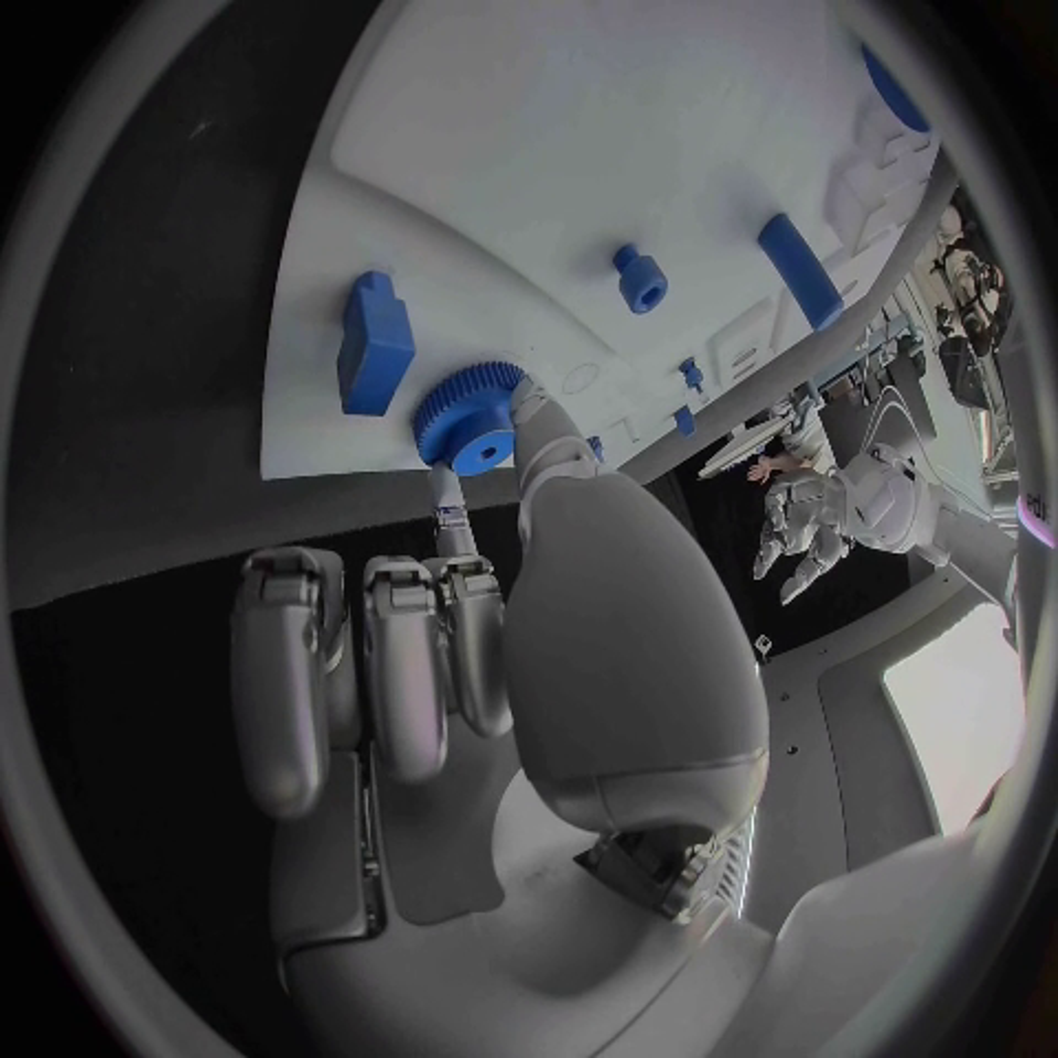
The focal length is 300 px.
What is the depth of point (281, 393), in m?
0.079
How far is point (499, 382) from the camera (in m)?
0.118
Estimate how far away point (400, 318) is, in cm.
6.2
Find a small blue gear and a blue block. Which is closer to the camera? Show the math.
Small blue gear: at (463, 424), depth ≈ 12.6 cm
Blue block: at (375, 351), depth ≈ 5.6 cm
Comparison: 5.6 < 12.6
Answer: blue block
